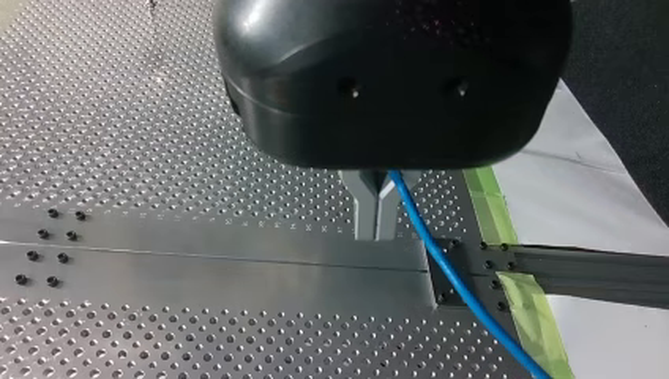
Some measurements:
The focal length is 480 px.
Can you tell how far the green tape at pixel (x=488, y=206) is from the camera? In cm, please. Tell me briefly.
From the viewpoint of this photo, the green tape at pixel (x=488, y=206) is 68.6 centimeters away.
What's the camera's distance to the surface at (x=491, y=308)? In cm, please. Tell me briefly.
Looking through the camera, the surface at (x=491, y=308) is about 57.0 centimeters away.
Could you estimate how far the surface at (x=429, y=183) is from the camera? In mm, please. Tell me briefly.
From where the picture was taken, the surface at (x=429, y=183) is about 696 millimeters away.
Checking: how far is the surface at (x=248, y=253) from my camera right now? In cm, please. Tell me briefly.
The camera is separated from the surface at (x=248, y=253) by 56.5 centimeters.
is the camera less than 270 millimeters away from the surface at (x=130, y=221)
no
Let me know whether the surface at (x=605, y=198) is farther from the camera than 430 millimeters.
yes
